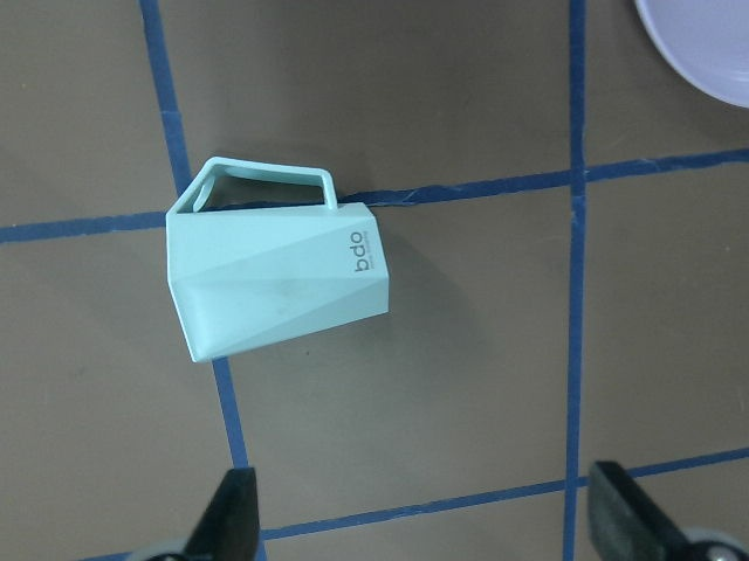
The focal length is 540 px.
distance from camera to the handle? Close to 302 mm.
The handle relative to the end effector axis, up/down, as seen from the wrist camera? Move 105 mm up.
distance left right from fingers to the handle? Roughly 103 mm to the left for the handle.
